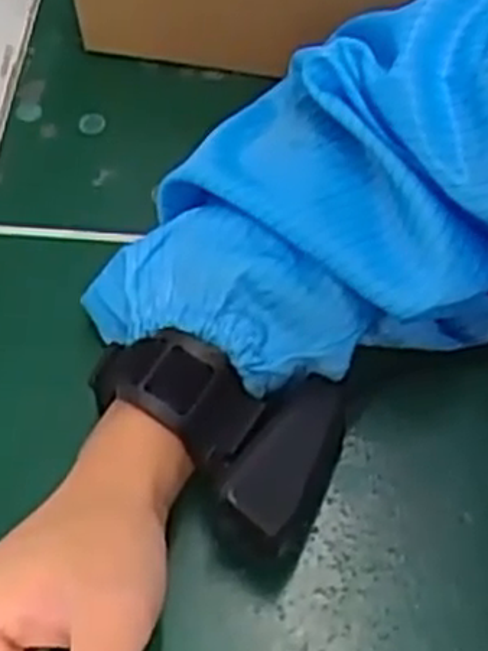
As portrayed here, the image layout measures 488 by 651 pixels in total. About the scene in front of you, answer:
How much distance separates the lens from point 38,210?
0.483 metres

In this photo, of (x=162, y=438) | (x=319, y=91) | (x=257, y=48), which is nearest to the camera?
(x=162, y=438)

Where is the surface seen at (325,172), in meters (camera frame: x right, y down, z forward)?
(0.032, -0.061, 0.405)

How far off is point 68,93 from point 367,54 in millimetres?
183

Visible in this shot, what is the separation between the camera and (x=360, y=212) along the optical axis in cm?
39.7

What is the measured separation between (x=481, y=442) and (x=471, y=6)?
17.5 centimetres

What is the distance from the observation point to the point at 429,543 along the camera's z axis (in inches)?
15.81

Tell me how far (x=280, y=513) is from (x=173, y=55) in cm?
26.7

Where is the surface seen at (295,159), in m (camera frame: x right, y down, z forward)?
(0.020, -0.066, 0.406)

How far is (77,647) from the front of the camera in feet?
1.001

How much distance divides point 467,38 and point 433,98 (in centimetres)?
2.7

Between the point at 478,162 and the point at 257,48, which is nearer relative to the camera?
the point at 478,162

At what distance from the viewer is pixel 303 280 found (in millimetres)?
394

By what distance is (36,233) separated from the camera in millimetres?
480

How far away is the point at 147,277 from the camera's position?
1.335ft

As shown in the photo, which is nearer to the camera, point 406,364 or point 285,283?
point 285,283

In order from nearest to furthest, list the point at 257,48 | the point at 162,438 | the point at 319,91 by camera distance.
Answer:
1. the point at 162,438
2. the point at 319,91
3. the point at 257,48

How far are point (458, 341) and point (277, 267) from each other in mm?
93

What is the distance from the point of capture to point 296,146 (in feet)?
1.351

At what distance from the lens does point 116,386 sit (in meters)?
0.387

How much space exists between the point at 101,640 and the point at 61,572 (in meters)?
0.026

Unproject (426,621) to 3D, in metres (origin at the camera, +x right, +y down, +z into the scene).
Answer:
(0.067, 0.109, 0.387)
